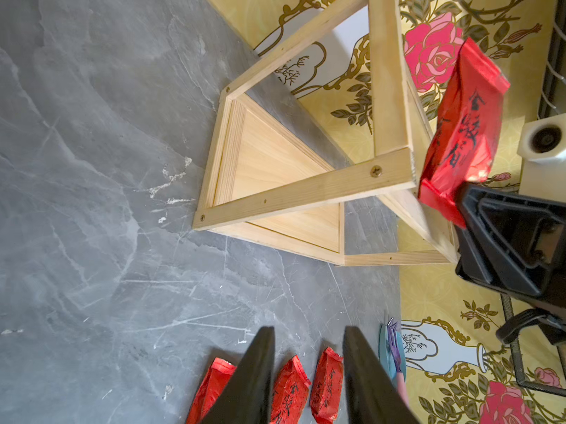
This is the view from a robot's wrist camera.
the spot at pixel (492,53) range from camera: 0.347 m
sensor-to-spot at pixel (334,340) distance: 0.441 m
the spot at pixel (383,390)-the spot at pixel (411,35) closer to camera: the spot at pixel (383,390)
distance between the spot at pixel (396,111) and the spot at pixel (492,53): 0.395 m
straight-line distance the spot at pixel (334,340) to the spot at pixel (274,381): 0.158 m
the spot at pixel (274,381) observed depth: 0.327 m
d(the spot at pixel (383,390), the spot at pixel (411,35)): 0.452 m
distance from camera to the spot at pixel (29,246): 0.186 m
